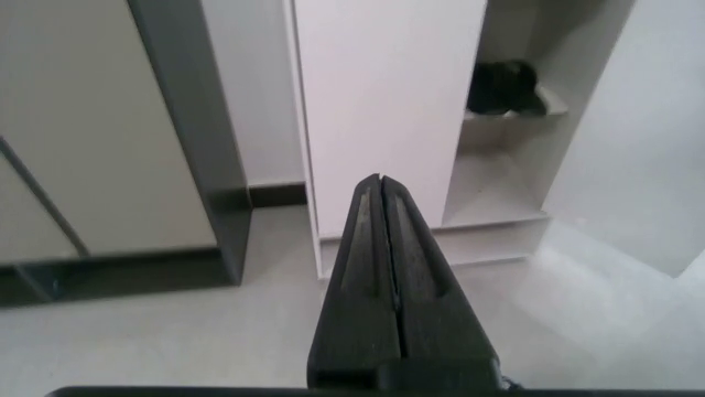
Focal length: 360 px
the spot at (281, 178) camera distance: 91.0 centimetres
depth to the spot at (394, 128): 55.8 centimetres
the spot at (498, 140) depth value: 89.4 centimetres
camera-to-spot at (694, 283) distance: 76.9 centimetres
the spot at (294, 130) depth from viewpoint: 83.2 centimetres
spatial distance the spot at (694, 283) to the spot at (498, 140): 51.5 centimetres
